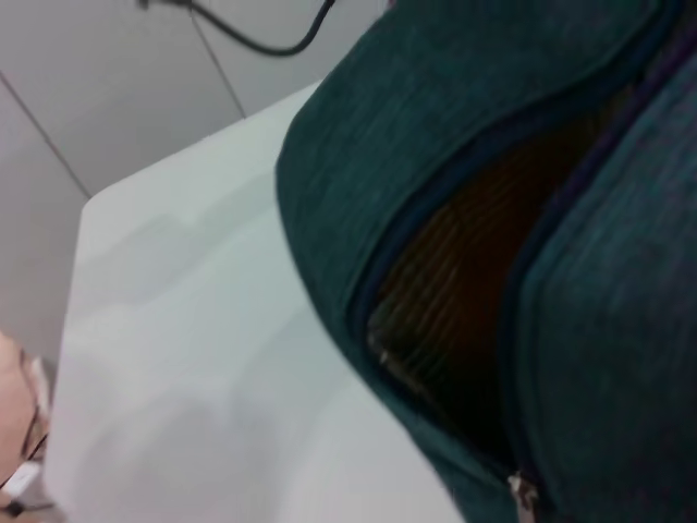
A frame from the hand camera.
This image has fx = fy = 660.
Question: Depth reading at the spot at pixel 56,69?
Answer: Around 1.38 m

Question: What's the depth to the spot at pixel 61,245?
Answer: Around 1.54 m

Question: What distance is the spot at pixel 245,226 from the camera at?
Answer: Around 0.50 m

